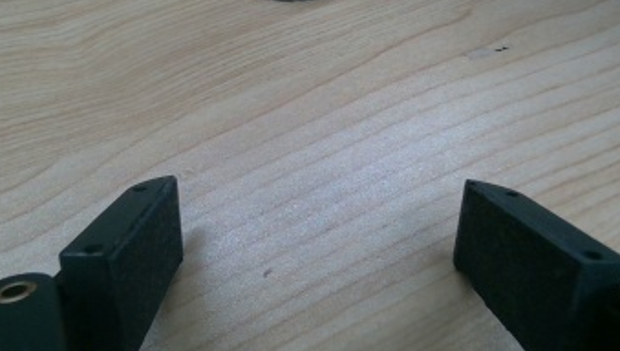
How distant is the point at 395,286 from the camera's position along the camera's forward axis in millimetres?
136

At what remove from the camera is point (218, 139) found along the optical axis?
0.519 feet

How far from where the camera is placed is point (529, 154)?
6.66 inches

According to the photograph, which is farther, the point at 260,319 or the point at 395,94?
the point at 395,94

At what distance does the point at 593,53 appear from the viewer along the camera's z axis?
202 mm

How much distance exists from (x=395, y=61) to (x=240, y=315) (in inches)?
5.26

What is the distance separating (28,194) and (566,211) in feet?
0.666

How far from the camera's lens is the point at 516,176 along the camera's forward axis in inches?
6.43

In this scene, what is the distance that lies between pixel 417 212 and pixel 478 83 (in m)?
0.076

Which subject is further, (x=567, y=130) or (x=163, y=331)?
(x=567, y=130)

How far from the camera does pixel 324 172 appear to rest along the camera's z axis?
157mm

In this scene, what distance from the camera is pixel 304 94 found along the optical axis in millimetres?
175

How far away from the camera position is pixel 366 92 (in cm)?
17.9

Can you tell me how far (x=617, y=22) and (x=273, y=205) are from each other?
204mm

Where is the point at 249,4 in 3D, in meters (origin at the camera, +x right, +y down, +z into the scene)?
(-0.031, -0.088, 0.203)

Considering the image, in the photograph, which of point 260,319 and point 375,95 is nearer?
point 260,319

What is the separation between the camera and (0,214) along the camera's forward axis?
135 mm

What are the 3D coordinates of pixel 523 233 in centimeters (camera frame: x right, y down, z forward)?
(4.6, 1.3, 9.0)

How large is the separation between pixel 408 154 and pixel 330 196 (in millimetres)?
38

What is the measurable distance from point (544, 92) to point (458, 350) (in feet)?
0.409

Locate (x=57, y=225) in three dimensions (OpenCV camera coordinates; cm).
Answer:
(-9.0, 1.8, 13.5)
